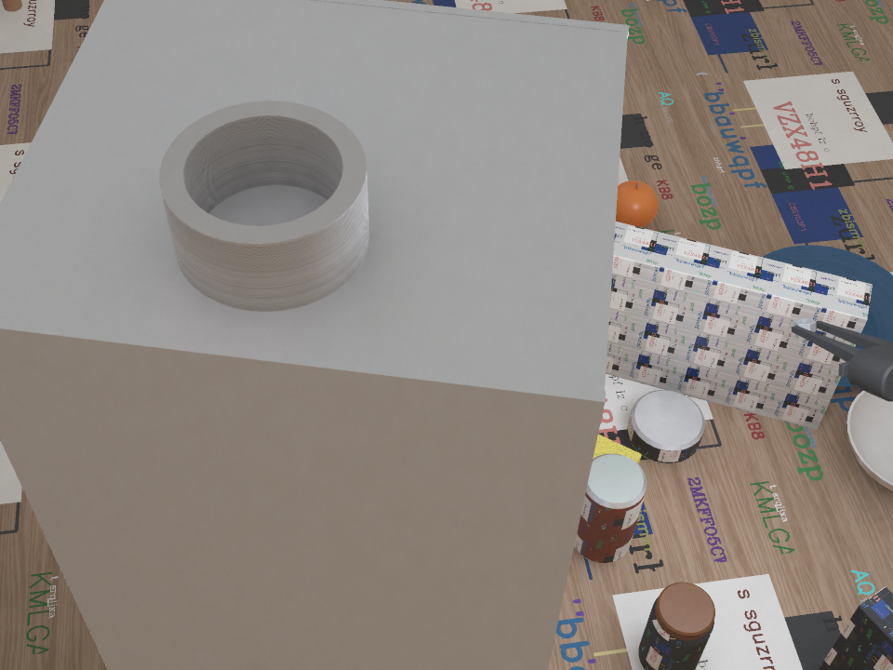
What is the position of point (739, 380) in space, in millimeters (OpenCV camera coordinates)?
(338, 52, 1410)

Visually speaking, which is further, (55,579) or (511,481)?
(55,579)

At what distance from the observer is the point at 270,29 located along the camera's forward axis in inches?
28.67

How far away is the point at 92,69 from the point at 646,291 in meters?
0.781

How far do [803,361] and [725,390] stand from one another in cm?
11.0

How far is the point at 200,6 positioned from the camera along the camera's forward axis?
29.16 inches

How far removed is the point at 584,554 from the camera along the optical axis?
1.313m

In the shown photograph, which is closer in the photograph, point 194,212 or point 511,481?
point 194,212

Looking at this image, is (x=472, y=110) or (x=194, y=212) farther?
(x=472, y=110)

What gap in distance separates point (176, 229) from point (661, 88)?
1.355 metres

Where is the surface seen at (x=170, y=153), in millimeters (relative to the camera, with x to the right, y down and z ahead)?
(-133, -88, 590)

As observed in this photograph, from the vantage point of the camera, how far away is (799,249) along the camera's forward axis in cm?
158.7

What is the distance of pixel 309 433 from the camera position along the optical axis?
61.5 cm

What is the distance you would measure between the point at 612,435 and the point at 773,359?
202 mm

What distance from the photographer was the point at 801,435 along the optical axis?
4.690 feet

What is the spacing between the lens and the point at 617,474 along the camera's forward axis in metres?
1.247

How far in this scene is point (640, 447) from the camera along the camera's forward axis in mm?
1396
